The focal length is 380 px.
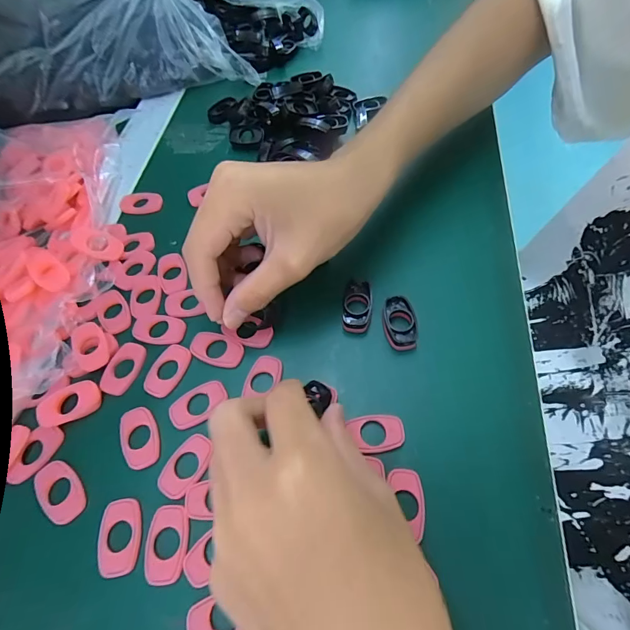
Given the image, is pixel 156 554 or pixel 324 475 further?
pixel 156 554

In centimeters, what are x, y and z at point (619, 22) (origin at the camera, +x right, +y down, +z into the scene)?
(17.9, -17.2, 22.3)

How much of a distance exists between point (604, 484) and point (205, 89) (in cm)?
48.0

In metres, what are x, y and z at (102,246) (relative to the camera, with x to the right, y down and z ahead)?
(-0.148, -0.048, 0.264)

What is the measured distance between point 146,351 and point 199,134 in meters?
0.218

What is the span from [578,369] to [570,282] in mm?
69

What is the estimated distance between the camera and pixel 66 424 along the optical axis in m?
0.209

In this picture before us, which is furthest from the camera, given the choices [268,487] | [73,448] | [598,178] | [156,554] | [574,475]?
[574,475]

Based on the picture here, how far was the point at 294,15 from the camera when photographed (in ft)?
1.358

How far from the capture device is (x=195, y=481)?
0.190 meters

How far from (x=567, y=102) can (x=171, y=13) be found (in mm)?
358

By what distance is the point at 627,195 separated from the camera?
0.774 ft

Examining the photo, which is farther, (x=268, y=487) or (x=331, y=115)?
(x=331, y=115)

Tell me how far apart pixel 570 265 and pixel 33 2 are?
54.4 cm

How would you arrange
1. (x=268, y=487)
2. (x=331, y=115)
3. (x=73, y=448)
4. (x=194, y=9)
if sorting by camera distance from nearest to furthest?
(x=268, y=487), (x=73, y=448), (x=331, y=115), (x=194, y=9)

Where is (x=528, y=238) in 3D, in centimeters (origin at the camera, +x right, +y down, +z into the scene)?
(27.9, -10.1, 49.5)

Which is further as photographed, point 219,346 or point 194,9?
point 194,9

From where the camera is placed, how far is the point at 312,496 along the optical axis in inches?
4.56

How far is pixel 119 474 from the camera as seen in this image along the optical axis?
199 millimetres

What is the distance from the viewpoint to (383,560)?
4.51 inches

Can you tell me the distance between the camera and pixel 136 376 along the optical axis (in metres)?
0.225

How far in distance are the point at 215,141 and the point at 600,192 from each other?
0.989 ft

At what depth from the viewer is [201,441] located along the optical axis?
0.656 ft
